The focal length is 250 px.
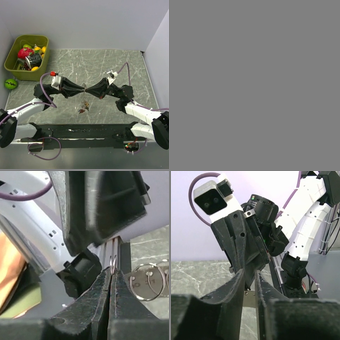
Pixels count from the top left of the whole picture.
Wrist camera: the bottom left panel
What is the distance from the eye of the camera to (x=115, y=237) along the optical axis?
2.729 feet

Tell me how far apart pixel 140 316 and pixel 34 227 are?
17.04 inches

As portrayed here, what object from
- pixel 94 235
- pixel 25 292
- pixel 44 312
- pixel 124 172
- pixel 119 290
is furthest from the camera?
pixel 25 292

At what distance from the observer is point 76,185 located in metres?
0.180

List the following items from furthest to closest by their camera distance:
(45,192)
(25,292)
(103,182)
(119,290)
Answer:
(25,292) → (45,192) → (103,182) → (119,290)

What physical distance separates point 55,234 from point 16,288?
0.431 meters

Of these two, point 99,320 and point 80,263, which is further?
point 80,263

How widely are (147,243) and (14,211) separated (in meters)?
0.393

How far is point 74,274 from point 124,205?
315 millimetres

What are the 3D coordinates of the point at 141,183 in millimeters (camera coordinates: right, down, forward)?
(51, -65, 214)

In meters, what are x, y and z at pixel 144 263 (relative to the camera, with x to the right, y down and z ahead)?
(0.159, 0.022, 0.634)

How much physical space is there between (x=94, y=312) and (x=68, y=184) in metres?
0.116

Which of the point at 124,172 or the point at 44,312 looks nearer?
the point at 124,172

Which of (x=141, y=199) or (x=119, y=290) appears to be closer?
(x=119, y=290)

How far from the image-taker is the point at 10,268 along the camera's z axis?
0.917m

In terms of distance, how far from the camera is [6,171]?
0.399 metres

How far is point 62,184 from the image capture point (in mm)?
179

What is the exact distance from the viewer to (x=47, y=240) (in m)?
0.494

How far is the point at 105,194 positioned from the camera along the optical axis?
17.1cm

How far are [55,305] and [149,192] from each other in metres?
0.427

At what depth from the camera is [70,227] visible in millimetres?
154

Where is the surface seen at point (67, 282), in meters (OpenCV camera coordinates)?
(-0.032, 0.054, 0.514)

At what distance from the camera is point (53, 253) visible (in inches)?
19.61
